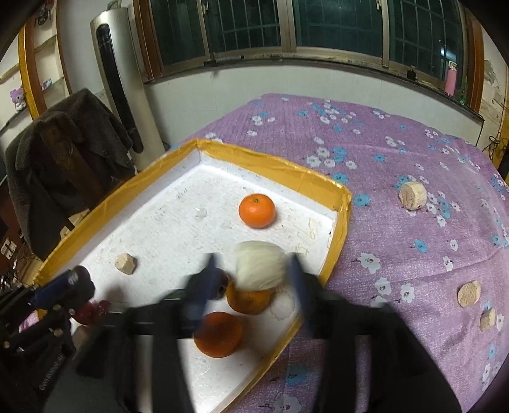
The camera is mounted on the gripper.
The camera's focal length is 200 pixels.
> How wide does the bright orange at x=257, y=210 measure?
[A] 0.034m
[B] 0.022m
A
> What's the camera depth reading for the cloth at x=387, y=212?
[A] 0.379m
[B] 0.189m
B
